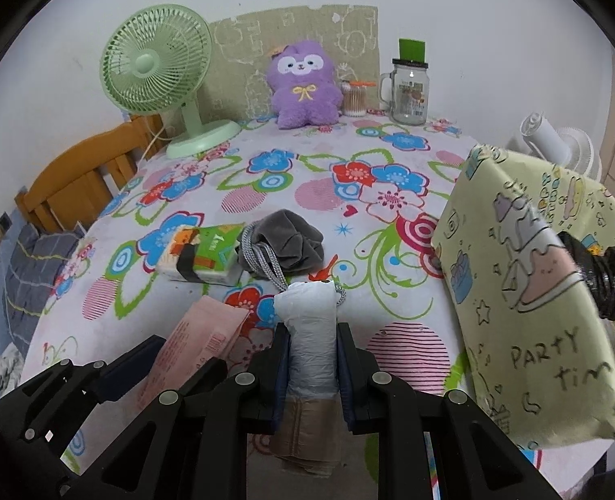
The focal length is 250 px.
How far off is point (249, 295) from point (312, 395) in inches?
4.02

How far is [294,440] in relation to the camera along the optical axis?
77 millimetres

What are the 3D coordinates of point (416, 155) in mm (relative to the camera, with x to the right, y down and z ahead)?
(157, -140, 321)

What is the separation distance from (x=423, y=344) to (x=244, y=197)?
0.23m

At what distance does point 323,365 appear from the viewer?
0.319 feet

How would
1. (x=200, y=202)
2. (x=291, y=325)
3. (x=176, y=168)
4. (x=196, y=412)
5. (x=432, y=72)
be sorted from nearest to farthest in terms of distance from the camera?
(x=196, y=412) → (x=291, y=325) → (x=200, y=202) → (x=176, y=168) → (x=432, y=72)

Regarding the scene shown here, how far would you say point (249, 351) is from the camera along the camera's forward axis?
14.6cm

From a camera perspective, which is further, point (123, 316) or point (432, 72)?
point (432, 72)

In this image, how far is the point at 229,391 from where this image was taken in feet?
0.22

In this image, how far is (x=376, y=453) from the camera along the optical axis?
95mm

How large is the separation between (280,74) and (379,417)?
1.739ft

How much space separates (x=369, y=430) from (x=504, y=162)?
0.16m

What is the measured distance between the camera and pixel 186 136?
46.7 cm

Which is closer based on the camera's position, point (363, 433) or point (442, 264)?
point (363, 433)

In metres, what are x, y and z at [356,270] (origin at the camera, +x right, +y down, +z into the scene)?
(0.037, 0.015, 0.184)

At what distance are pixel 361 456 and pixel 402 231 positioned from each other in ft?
0.58

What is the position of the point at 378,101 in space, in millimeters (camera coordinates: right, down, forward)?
(168, -362, 511)

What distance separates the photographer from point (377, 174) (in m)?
0.28

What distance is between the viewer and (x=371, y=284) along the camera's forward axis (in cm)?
17.3

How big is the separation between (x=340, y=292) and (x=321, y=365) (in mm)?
78

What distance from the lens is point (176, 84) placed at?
0.30 metres

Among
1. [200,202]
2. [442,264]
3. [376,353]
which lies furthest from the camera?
[200,202]

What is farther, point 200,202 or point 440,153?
point 440,153
